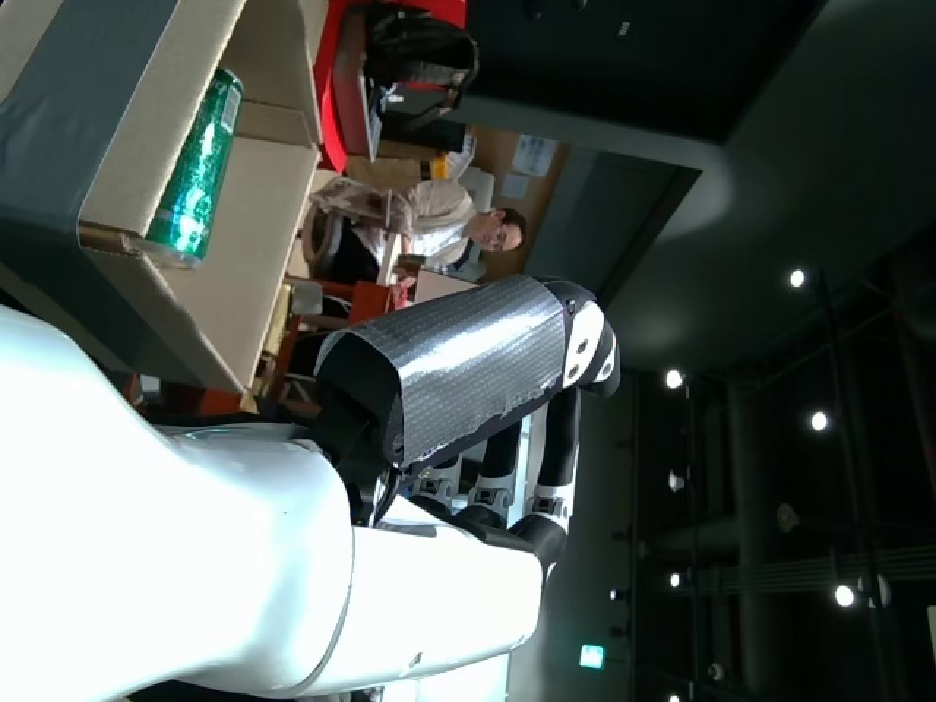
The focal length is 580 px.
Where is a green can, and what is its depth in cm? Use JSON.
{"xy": [180, 230], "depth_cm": 34.2}
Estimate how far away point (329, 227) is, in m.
2.248
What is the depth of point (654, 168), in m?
4.006
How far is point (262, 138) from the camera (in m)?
0.465
